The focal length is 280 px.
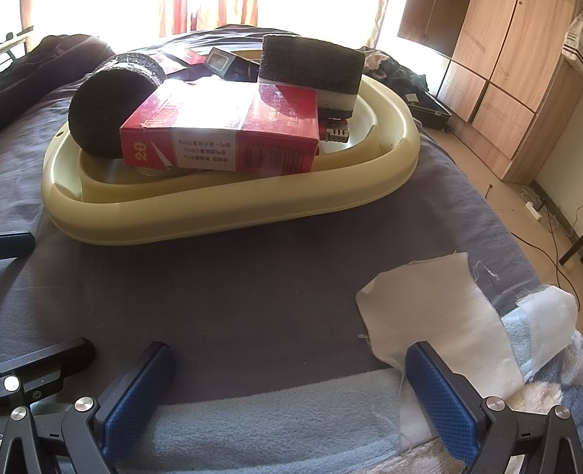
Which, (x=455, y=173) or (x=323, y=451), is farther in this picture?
(x=455, y=173)

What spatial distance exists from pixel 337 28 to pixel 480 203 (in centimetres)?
189.4

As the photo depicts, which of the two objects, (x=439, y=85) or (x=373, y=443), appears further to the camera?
(x=439, y=85)

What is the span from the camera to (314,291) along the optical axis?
0.11 m

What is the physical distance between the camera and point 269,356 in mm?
88

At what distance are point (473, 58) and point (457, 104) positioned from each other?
0.34 metres

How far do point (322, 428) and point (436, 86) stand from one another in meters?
2.02

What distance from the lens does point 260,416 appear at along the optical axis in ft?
0.23

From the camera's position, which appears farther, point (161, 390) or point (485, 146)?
point (485, 146)

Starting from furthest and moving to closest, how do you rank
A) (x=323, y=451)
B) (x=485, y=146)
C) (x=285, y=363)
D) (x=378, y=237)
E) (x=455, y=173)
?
(x=485, y=146) → (x=455, y=173) → (x=378, y=237) → (x=285, y=363) → (x=323, y=451)

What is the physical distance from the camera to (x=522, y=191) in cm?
120.7

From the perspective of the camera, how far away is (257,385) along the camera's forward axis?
3.16 inches

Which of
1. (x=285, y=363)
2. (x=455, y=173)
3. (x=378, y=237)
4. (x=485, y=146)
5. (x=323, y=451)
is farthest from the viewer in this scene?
(x=485, y=146)

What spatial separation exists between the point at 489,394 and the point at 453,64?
1.93 metres

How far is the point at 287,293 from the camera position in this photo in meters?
0.11

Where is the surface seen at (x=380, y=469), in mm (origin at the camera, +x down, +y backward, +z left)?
(69, -60, -28)

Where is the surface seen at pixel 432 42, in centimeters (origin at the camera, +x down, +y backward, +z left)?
(-133.1, -137.8, -93.3)

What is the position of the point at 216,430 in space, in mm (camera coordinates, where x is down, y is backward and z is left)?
(57, -67, 22)

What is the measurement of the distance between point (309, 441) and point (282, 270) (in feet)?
0.22

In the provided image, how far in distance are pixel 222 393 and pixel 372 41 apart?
2.12 metres

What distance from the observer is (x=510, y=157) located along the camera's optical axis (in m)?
1.12

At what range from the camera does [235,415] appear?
0.07m

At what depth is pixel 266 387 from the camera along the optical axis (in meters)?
0.08
